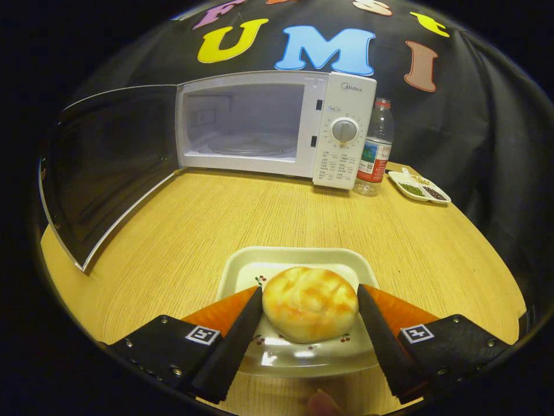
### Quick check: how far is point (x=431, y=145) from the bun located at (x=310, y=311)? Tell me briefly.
Around 785 mm.

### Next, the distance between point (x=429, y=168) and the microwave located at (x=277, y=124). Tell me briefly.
About 641 mm, straight-line.

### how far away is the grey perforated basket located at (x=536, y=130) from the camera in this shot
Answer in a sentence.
I don't see the grey perforated basket anywhere in the frame.

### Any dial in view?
yes

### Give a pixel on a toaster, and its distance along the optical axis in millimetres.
I'd need a view that shows the toaster, and this one doesn't.

